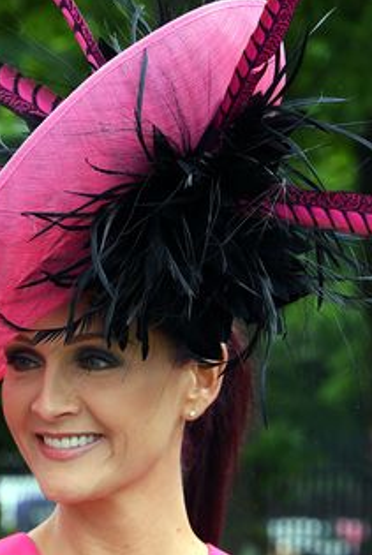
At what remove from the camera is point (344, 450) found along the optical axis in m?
17.1

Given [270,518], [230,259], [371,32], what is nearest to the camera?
[230,259]

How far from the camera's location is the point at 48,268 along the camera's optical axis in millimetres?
2263

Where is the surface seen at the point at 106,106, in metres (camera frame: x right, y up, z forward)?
(-0.09, 0.20, 2.16)

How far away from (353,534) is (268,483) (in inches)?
33.9

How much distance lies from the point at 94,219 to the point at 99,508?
40cm

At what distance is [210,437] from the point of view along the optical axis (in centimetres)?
265

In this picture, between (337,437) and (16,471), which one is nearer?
(16,471)

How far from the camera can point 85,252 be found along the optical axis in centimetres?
226

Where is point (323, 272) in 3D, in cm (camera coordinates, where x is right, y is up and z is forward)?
(17, 1, 240)

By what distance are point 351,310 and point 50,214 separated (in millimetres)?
664

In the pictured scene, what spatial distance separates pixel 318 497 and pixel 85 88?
48.4 ft

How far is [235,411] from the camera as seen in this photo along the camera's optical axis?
2.66 meters

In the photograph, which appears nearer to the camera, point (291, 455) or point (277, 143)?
point (277, 143)

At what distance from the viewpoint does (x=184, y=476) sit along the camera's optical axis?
105 inches

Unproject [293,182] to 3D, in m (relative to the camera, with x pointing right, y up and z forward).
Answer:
(0.14, 0.12, 2.41)

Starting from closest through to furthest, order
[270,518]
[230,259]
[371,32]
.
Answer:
1. [230,259]
2. [371,32]
3. [270,518]

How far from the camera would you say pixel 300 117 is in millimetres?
2364

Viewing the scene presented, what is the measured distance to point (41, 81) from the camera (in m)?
2.62

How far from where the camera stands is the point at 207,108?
90.2 inches

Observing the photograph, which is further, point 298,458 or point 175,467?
point 298,458

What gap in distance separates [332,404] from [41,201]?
18.9 m

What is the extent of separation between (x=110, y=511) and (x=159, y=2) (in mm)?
714
